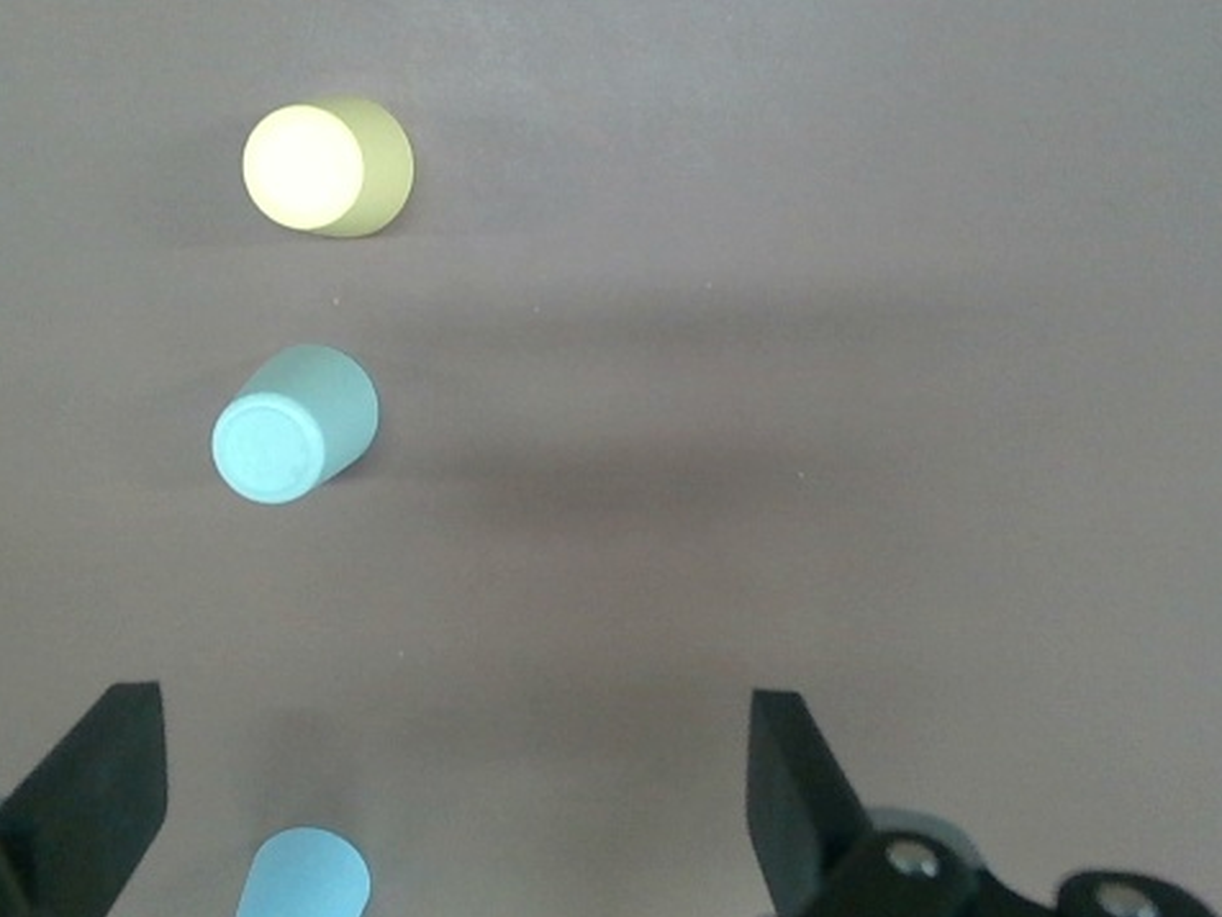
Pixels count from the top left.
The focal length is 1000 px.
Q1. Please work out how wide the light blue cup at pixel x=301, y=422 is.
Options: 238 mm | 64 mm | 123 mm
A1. 64 mm

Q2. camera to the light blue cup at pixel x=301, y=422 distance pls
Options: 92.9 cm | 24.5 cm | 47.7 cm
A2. 47.7 cm

